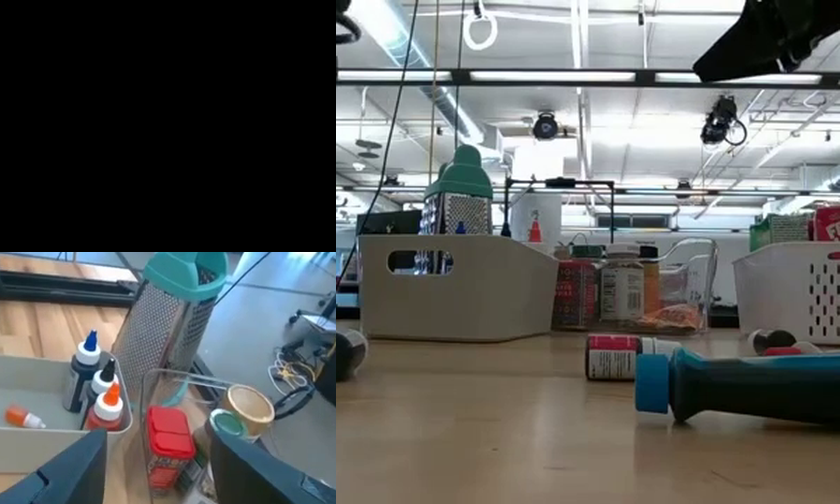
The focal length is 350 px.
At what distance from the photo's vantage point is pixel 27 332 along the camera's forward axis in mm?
541

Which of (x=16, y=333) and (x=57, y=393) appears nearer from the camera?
(x=57, y=393)

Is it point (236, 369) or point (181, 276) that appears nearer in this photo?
point (181, 276)

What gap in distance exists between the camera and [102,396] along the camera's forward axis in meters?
0.350

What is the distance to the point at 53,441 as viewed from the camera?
327mm

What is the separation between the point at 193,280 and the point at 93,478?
343mm

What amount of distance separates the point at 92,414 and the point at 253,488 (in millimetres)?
290

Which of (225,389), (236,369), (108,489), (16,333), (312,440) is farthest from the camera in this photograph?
(236,369)

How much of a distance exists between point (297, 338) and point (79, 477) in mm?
3232

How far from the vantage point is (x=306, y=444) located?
81.24 inches

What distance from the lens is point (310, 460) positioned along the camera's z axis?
196.8 cm

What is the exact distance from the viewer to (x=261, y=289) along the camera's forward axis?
3.828 meters

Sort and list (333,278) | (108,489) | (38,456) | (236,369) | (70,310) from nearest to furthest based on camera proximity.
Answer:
(38,456) → (108,489) → (70,310) → (236,369) → (333,278)

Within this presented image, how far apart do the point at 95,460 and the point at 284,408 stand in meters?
2.259

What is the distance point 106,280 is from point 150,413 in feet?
1.495

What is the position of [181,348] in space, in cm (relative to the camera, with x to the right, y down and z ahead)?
(1.7, -3.8, 46.7)

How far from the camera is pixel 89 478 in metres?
0.078

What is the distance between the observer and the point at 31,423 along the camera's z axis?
0.397 metres

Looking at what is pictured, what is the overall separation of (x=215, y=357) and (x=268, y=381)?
15.63 inches

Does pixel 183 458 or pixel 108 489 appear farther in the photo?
pixel 108 489

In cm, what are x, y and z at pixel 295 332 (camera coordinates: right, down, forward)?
(112.3, -39.9, 321.9)

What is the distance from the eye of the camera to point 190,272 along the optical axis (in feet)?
1.284

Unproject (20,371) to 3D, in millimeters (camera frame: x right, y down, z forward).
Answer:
(-185, -8, 421)
